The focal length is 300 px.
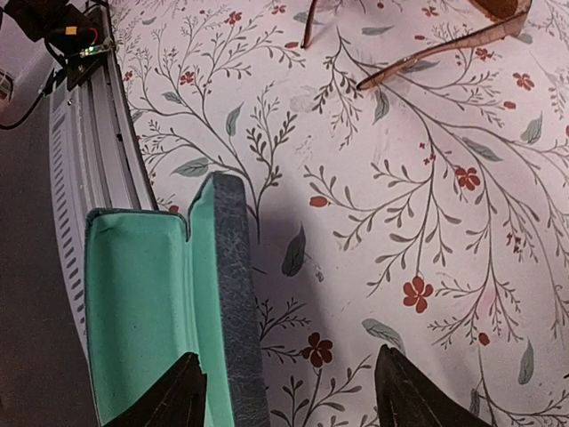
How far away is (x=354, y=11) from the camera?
0.686 ft

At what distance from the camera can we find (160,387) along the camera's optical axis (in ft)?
0.225

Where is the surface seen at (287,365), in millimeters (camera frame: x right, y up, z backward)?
(1, -88, -159)

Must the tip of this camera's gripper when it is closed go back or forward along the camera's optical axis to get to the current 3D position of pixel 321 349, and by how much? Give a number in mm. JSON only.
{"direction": "forward", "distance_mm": 63}

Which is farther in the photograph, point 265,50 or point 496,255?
point 265,50

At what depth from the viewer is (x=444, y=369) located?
133 mm

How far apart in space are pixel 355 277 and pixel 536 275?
0.359 ft

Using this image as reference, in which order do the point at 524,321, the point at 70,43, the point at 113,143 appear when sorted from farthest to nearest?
the point at 70,43
the point at 113,143
the point at 524,321

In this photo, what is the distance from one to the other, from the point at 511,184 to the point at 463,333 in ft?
0.297

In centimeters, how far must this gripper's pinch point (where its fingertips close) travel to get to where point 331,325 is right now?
7.0

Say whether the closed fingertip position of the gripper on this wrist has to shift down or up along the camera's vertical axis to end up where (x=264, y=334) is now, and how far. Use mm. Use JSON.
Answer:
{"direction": "down", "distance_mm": 20}

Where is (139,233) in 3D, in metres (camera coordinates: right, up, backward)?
(-0.094, -0.014, -0.180)

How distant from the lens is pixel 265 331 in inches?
6.62

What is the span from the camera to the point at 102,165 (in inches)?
9.72

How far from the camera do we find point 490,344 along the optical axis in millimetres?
129

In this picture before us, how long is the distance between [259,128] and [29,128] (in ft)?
1.299

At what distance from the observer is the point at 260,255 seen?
0.181 m

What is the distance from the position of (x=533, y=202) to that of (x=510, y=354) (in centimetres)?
8.9

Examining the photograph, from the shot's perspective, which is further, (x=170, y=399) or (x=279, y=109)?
(x=279, y=109)

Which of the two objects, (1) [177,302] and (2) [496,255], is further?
(1) [177,302]

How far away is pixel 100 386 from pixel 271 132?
0.634 feet

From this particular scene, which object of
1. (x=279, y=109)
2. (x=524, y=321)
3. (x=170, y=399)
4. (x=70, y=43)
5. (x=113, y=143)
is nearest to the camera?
(x=170, y=399)

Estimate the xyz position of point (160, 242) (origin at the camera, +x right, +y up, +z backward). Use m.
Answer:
(-0.082, -0.020, -0.186)

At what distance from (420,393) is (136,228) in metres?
0.178

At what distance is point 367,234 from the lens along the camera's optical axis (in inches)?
6.51

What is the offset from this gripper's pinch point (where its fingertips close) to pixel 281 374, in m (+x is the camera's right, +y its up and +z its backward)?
(-0.004, -0.042, -0.065)

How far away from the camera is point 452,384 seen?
0.426ft
